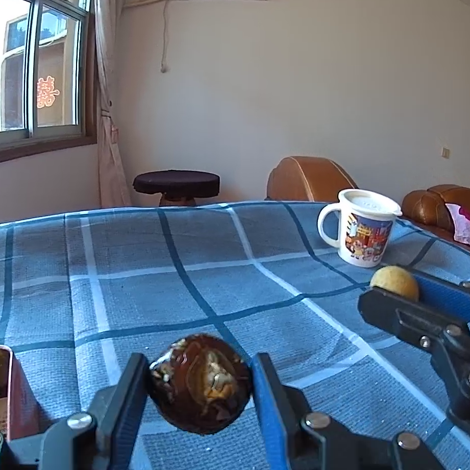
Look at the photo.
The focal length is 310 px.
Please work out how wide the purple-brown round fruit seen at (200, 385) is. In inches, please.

1.4in

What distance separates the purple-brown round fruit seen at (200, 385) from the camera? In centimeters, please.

10.4cm

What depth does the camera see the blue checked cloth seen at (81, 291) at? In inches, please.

12.5in

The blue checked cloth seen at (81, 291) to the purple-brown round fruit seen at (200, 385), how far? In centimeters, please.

25.0cm

